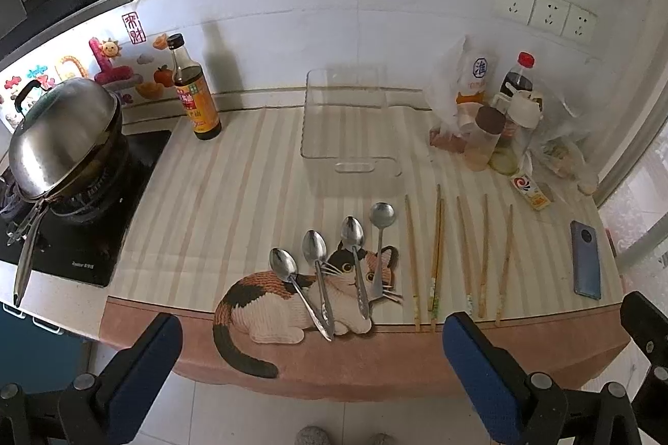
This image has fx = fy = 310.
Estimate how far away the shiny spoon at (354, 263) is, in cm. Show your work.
Physical size ≈ 12.9 cm
Edges: (351, 215), (357, 301)
Size in the image = √((357 - 351)² + (301 - 215)²) = 86 px
Distance = focal length · physical size / size in the image = 310 · 12.9 / 86 = 46.5 cm
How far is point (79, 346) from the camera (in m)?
1.035
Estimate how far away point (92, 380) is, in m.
0.064
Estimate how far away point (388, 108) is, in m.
0.631
